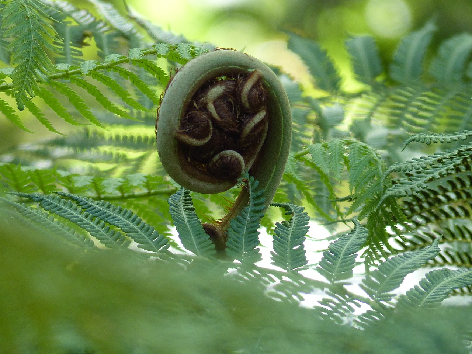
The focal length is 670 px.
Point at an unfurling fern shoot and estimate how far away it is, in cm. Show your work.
Location: (225, 127)
Edges: (221, 49), (225, 230)
Size in the image = sqrt((225 - 221)**2 + (230 - 49)**2) = 181 px
Actual size ~ 9.5 cm
Depth = focal length * actual size / size in the image = 670 * 9.5 / 181 = 35.2 cm
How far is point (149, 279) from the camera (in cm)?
27.6
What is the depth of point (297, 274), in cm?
33.2
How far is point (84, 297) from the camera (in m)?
0.26
